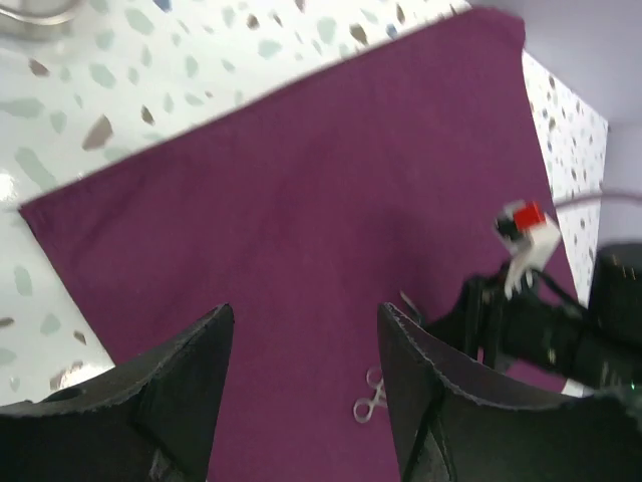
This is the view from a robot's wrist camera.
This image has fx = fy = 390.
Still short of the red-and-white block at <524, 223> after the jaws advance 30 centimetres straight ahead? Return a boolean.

false

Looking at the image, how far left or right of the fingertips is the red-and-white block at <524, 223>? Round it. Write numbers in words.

seventeen centimetres to the right

